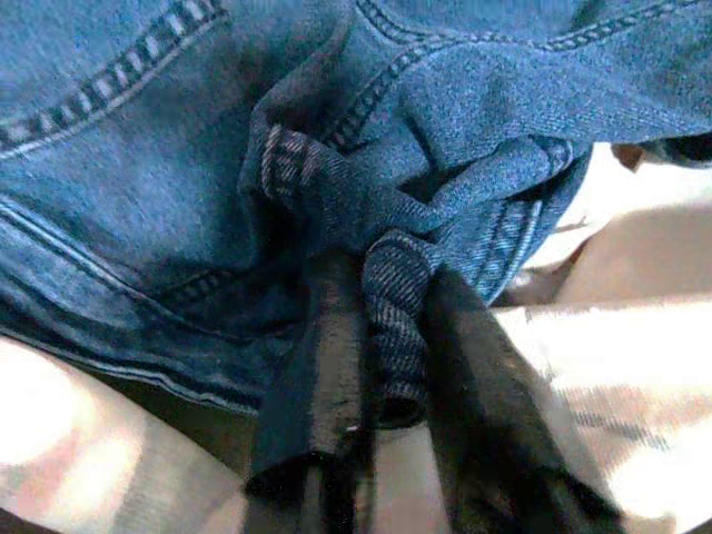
Judge whether the jeans at (367, 167) lies more than 4.7 cm away from the camera. Answer yes or no.

yes

Depth to the point at (474, 168), please.

10.0 cm

Estimate the camera's range to the point at (201, 359).

13.5 cm

Tell me how far into the scene the point at (32, 48) sits, measured from the camera.

11.9 cm

